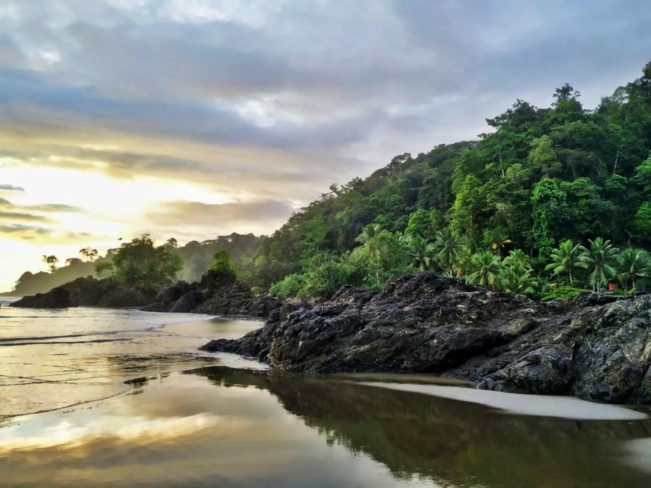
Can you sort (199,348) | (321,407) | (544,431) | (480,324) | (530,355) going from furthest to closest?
1. (199,348)
2. (480,324)
3. (530,355)
4. (321,407)
5. (544,431)

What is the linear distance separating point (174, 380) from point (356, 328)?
6225 millimetres

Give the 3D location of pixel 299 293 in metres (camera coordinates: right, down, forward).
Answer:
(-3.79, 7.22, 65.06)

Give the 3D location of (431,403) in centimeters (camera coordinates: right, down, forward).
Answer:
(232, 351, 973)

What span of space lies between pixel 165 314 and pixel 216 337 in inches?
1451

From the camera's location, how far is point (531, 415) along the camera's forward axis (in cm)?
873

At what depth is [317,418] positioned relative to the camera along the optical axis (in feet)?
27.7

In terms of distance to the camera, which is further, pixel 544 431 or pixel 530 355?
pixel 530 355

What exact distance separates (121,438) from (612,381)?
10.2 m

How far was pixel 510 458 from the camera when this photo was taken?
6.24 m

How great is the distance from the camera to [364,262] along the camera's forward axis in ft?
178

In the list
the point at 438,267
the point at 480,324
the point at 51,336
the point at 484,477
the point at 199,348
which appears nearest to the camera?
the point at 484,477

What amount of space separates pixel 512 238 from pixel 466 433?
5803 cm

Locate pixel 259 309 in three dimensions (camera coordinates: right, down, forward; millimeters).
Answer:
(-9470, 9470, 63531)

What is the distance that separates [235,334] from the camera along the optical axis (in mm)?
29703

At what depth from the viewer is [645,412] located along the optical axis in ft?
29.6

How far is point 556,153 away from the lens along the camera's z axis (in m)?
61.8

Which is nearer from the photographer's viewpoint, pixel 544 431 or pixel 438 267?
pixel 544 431

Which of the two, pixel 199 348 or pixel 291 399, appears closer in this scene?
pixel 291 399

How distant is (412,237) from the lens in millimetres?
69500

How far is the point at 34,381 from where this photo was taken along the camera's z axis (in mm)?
11680

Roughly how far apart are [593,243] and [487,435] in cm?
4881

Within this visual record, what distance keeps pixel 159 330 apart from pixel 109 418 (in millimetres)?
25191
